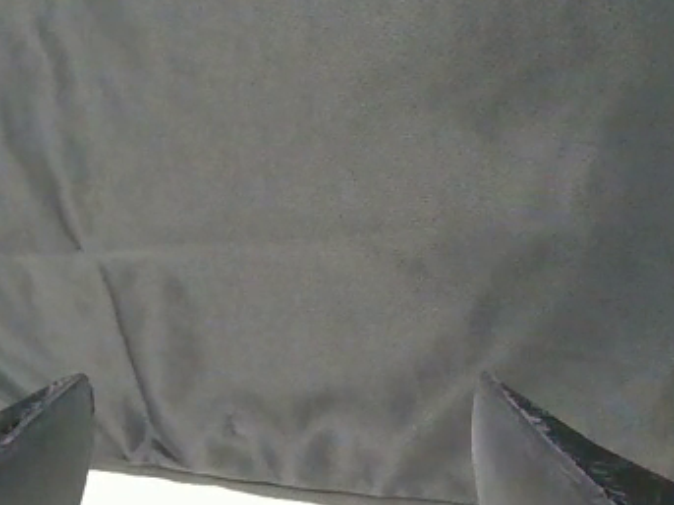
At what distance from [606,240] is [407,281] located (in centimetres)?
5.8

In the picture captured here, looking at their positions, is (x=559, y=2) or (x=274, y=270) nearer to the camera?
(x=559, y=2)

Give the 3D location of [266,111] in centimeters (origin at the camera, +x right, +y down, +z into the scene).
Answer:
(-2.2, -4.2, 23.5)

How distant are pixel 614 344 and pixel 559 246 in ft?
0.107

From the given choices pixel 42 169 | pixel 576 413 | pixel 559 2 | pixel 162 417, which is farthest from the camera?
pixel 162 417

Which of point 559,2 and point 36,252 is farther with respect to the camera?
point 36,252

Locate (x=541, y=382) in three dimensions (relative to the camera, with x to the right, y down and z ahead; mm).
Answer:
(61, 39, 232)

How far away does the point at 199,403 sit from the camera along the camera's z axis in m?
0.287

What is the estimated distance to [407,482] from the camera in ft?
0.863

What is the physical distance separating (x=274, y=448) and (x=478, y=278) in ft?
0.347

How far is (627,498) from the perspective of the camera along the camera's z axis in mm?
87

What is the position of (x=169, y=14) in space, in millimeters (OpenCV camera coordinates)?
(-51, -72, 236)

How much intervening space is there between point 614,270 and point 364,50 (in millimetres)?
91

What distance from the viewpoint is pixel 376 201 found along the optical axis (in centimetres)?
23.2

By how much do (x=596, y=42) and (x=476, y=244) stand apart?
0.062 metres

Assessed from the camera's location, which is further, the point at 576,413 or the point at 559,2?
the point at 576,413

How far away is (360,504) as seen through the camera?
27.5 cm

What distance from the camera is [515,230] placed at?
0.219m

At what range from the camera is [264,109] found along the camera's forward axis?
23.5cm

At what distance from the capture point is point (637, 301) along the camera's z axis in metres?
0.213

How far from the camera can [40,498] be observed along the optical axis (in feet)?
0.382

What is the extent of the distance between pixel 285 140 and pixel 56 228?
0.103 m

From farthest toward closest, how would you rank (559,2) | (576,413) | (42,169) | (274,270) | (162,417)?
(162,417), (42,169), (274,270), (576,413), (559,2)
